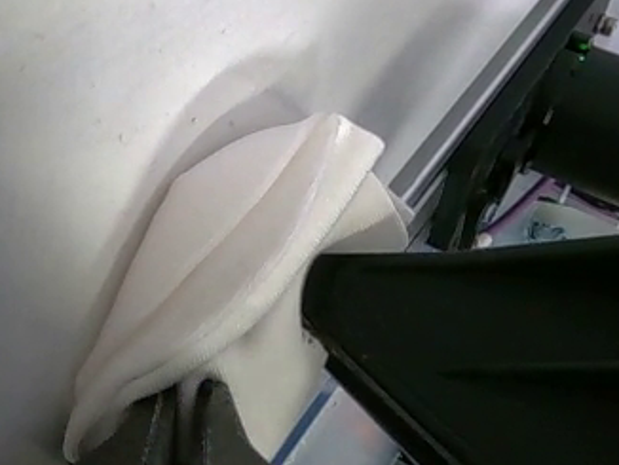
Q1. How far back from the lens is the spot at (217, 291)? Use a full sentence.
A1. In this image, the depth of the spot at (217, 291) is roughly 12.5 cm.

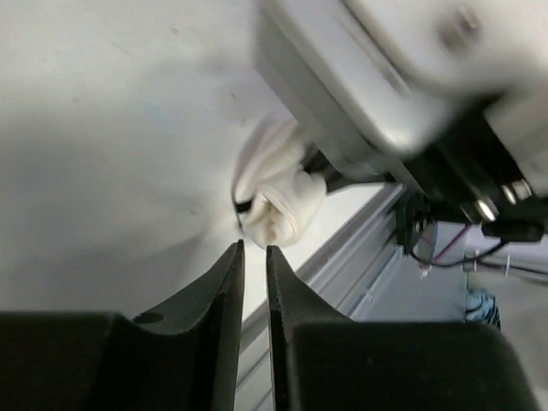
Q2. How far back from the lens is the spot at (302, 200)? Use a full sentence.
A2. In this image, the depth of the spot at (302, 200) is roughly 19.5 cm.

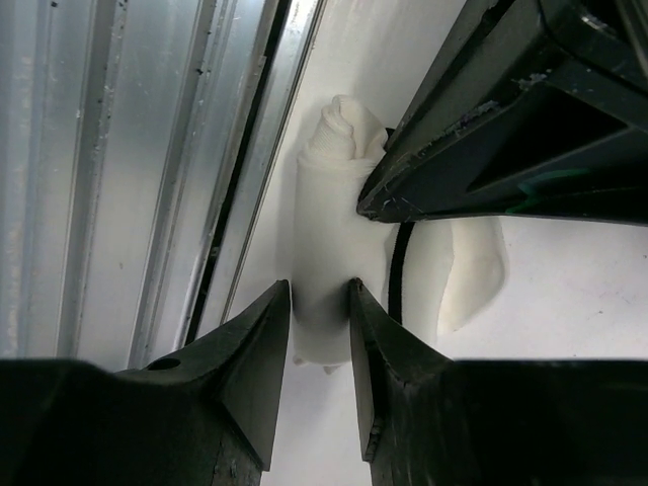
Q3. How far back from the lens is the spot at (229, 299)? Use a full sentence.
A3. In this image, the depth of the spot at (229, 299) is roughly 16.5 cm.

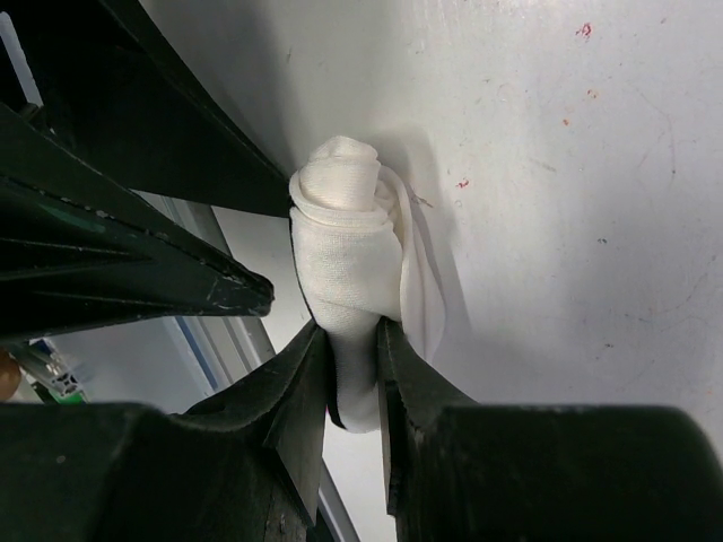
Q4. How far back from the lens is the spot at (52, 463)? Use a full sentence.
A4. In this image, the depth of the spot at (52, 463) is roughly 3.1 cm.

